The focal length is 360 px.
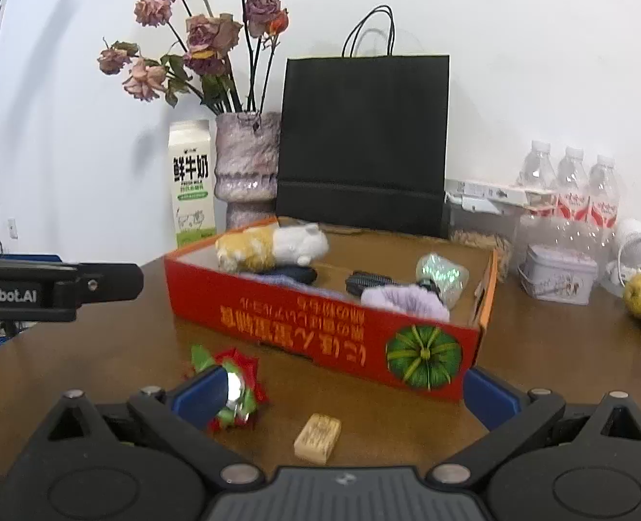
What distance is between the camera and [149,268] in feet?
1.832

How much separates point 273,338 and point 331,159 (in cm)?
30.4

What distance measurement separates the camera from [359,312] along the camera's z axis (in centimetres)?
26.9

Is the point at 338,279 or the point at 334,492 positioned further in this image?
the point at 338,279

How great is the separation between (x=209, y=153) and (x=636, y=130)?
74.9 centimetres

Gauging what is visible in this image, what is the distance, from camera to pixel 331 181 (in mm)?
532

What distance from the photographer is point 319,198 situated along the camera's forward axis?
544mm

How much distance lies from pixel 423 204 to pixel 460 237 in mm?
76

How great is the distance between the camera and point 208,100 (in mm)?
545

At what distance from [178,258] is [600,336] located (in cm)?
51.6

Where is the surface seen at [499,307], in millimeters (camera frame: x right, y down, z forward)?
(232, 59, 422)

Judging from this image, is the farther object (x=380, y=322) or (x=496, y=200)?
(x=496, y=200)

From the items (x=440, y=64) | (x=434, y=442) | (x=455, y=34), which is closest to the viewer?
(x=434, y=442)

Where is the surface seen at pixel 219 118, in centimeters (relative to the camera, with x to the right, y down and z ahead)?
(-17.0, -23.6, 55.0)

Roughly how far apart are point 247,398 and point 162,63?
0.580 metres

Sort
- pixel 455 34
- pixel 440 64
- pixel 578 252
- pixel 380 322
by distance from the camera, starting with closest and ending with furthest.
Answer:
pixel 380 322
pixel 440 64
pixel 578 252
pixel 455 34

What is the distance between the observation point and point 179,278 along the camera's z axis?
0.365 meters

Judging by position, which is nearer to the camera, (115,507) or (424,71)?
(115,507)

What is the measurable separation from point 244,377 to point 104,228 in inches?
34.74

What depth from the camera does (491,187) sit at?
1.460 feet

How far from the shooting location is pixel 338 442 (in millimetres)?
222

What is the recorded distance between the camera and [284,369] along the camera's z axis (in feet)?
0.997

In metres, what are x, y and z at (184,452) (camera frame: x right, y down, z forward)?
(-0.028, 0.037, 0.060)
